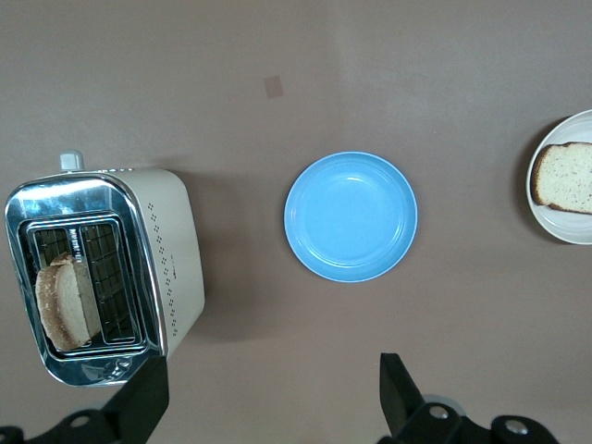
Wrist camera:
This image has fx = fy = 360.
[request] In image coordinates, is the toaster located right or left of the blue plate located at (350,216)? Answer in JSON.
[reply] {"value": "left"}
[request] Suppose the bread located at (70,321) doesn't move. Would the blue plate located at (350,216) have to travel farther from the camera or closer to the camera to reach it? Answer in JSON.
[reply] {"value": "closer"}
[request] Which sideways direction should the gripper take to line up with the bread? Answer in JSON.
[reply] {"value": "left"}
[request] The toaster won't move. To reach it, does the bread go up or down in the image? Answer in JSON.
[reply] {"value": "up"}
